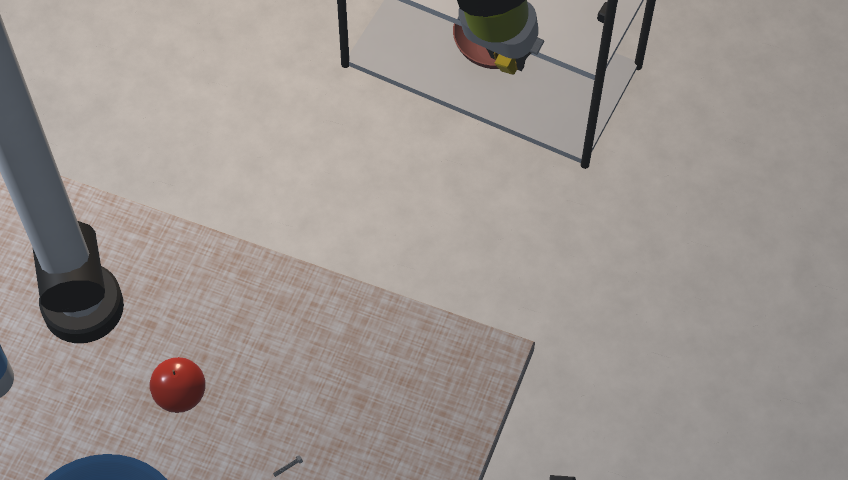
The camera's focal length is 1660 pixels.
- camera-to-surface at (79, 334) distance: 2.1 m
- Distance (the surface at (79, 334), the surface at (673, 418)): 1.3 m
- depth diff the surface at (446, 164) - the surface at (110, 302): 1.2 m
- the surface at (456, 273) distance from lens: 3.2 m
